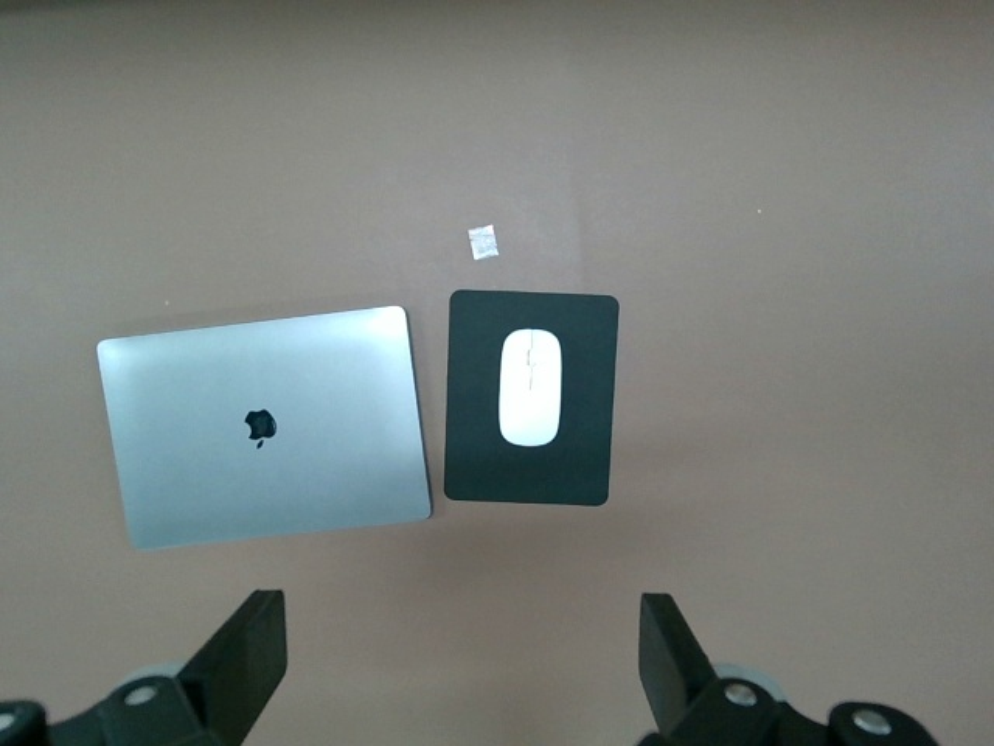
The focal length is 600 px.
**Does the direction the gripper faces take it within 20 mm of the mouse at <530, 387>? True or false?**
False

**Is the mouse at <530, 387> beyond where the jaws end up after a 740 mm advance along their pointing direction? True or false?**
False

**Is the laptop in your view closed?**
Yes, the laptop is closed with its lid facing up.

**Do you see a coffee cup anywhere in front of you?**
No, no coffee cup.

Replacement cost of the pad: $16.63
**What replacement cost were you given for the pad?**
$16.63

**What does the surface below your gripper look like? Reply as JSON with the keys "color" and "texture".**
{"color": "beige-brown", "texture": "smooth"}

